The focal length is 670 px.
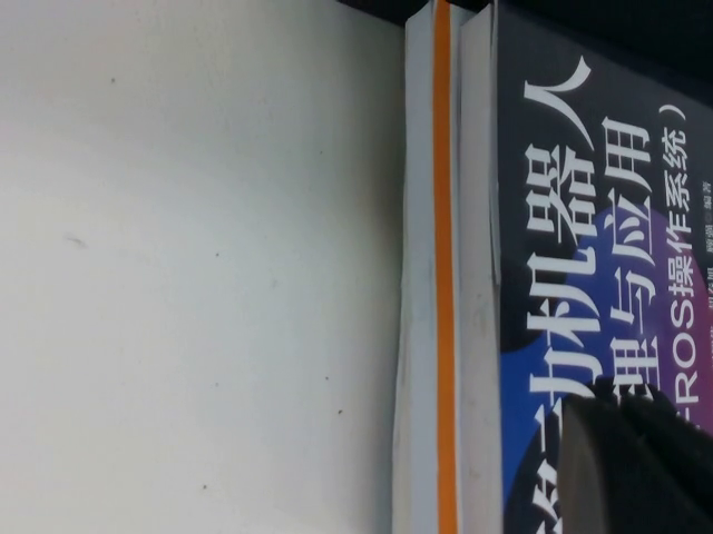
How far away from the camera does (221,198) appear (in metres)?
0.218

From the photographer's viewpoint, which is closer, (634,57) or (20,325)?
(20,325)

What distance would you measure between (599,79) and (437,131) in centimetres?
6.2

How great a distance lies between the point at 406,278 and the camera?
22.0cm

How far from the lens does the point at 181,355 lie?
0.202 metres

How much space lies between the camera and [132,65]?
212 mm

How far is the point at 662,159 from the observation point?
237 millimetres

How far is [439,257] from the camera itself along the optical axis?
20.4 centimetres

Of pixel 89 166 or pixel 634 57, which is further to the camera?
pixel 634 57

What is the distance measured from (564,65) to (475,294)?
0.272ft

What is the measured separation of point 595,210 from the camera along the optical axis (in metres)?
0.215

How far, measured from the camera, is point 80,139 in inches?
7.87

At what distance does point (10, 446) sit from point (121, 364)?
0.035 meters

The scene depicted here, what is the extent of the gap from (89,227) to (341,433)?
0.339 ft

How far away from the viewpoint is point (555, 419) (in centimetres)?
19.3

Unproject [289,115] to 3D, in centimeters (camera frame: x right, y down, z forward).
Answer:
(-2.4, -5.5, 23.7)

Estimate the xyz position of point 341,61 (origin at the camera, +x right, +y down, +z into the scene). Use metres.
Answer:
(-0.006, -0.079, 0.253)

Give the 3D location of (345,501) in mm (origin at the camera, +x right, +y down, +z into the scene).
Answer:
(-4, 76, 221)

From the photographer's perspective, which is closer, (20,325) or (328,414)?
(20,325)

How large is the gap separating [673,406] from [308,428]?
12.0 cm

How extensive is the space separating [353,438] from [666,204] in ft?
0.446
